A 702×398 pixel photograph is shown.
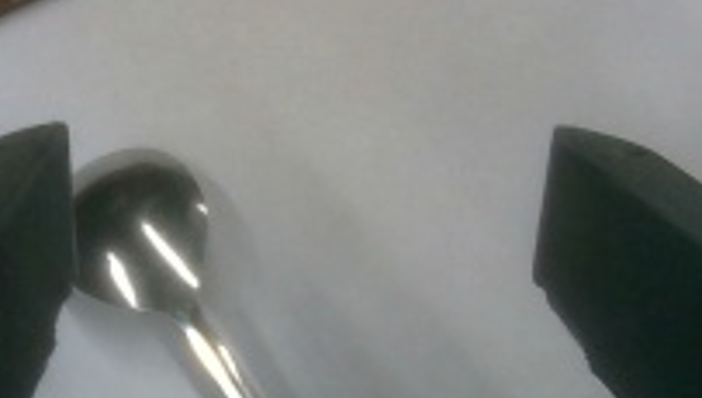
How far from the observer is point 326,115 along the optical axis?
0.19m

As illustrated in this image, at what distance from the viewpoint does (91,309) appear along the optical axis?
16.7cm

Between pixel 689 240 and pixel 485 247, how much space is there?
0.10 meters

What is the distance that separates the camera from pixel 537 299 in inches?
6.77

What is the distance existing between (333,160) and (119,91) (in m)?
0.06

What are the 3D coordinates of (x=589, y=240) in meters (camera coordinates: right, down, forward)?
(0.028, 0.005, 0.095)

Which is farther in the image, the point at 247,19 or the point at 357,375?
the point at 247,19

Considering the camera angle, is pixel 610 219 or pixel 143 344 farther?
pixel 143 344

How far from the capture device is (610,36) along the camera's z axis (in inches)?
7.89

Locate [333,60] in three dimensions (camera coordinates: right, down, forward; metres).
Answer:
(-0.005, -0.036, 0.197)

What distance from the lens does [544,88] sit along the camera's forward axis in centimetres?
19.4

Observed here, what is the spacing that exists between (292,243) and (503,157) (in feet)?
0.18

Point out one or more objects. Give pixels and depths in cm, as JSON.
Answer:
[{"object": "metal spoon", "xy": [143, 226], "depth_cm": 16.3}]

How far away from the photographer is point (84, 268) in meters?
0.16

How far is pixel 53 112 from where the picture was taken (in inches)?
7.42

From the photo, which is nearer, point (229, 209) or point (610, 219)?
point (610, 219)

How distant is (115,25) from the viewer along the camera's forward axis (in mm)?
200
